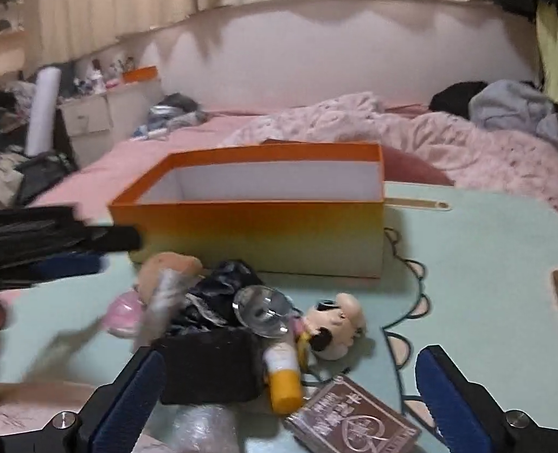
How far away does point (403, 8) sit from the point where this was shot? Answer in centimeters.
109.2 centimeters
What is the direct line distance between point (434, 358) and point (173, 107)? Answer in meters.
1.713 meters
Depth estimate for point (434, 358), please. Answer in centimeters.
9.0 centimeters
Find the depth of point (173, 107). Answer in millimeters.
1564 millimeters
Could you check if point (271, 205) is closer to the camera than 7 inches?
No
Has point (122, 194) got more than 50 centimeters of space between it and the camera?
No
